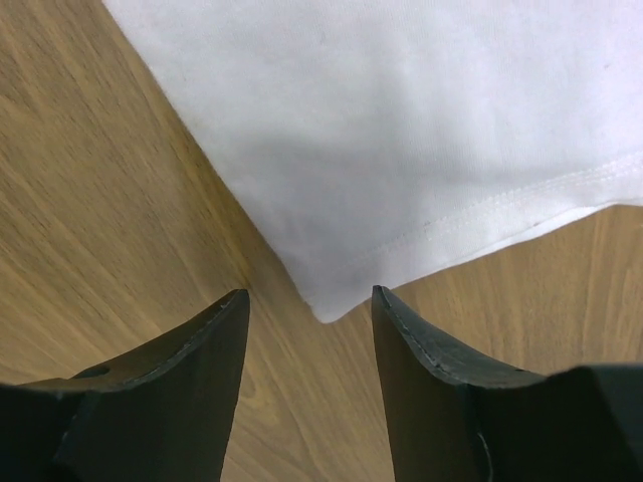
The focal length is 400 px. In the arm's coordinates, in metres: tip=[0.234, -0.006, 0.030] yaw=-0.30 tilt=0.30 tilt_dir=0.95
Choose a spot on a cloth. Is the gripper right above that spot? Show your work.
Cloth: at (396, 140)
Going straight down, the gripper lands at: (307, 279)
Offset right in the image ≈ 0.030 m
Offset up in the image ≈ 0.056 m
Image right, in the arm's axes = (cos(yaw), sin(yaw)) = (cos(-0.30), sin(-0.30)) = (0.955, -0.296)
Image up, in the arm's axes = (-sin(yaw), cos(yaw)) = (0.296, 0.955)
Move = offset right · image right + offset up · image up = 0.030 · (0.955, -0.296) + 0.056 · (0.296, 0.955) = (0.045, 0.045) m
Goal = tip + move = (0.234, -0.006) + (0.045, 0.045) = (0.279, 0.039) m
Length of the move = √(0.045² + 0.045²) = 0.064 m
Lined up (within 0.02 m)? 0.064 ≥ 0.02, so no
